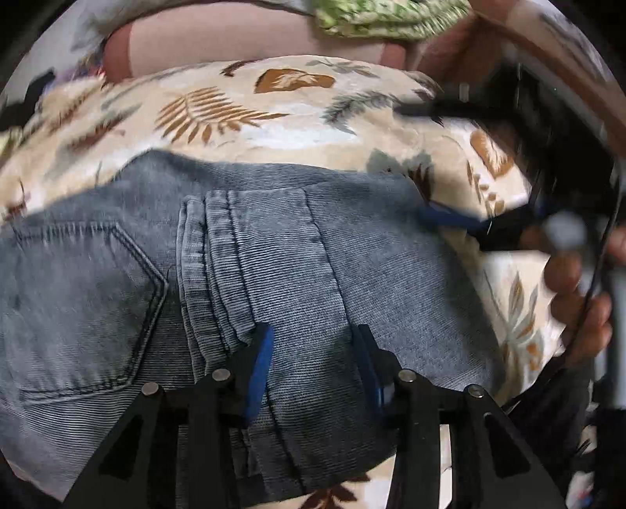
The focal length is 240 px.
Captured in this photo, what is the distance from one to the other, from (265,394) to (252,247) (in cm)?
7.4

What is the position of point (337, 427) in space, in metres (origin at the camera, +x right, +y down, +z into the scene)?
(0.012, 0.072, 0.091)

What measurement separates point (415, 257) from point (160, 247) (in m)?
0.156

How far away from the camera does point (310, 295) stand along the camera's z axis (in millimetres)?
121

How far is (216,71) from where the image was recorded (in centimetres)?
28.1

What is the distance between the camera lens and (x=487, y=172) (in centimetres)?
27.9

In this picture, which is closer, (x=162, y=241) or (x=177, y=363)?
(x=177, y=363)

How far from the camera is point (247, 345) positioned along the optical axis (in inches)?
4.01

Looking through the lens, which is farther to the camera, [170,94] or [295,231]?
[170,94]

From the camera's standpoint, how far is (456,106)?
8.0 cm

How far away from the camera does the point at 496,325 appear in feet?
0.502

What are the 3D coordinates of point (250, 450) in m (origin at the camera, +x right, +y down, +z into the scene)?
(-0.026, 0.079, 0.080)

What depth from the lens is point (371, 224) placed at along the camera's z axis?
15.3cm

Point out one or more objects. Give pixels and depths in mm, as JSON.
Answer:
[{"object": "jeans", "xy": [274, 274], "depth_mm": 122}, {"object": "leaf-patterned blanket", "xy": [274, 117], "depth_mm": 222}]

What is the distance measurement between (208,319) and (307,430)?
0.068m

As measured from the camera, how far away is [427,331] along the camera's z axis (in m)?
0.125

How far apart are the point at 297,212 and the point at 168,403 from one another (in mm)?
122

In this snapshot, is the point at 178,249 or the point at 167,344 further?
the point at 178,249
